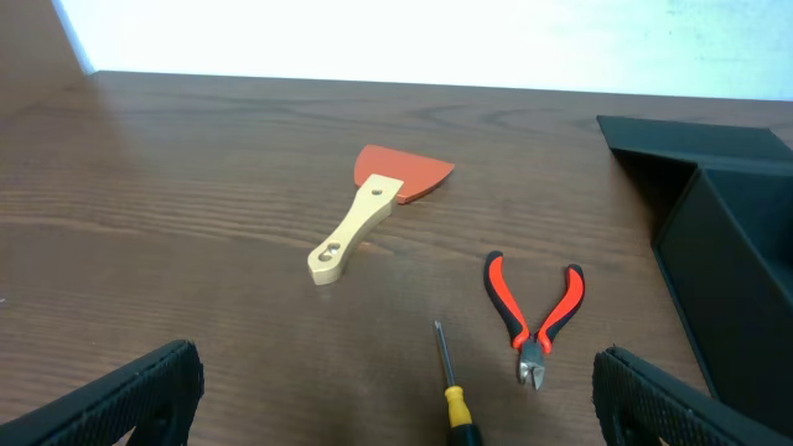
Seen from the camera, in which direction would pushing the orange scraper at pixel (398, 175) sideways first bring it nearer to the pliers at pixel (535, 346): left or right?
right
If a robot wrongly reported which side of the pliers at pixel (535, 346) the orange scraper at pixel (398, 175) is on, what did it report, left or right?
right
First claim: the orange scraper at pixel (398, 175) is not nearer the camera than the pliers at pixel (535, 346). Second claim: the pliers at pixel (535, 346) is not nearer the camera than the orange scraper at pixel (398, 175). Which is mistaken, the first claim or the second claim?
the second claim
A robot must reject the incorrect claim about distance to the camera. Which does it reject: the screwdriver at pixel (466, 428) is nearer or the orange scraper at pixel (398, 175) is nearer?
the orange scraper is nearer
